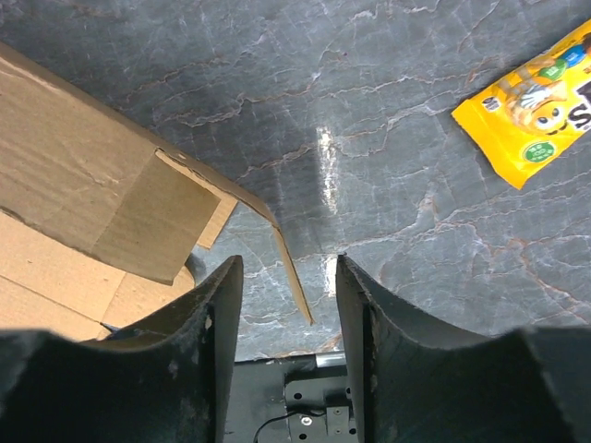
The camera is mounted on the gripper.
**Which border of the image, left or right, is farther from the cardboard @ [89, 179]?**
right

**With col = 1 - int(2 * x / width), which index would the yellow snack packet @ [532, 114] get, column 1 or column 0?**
column 0

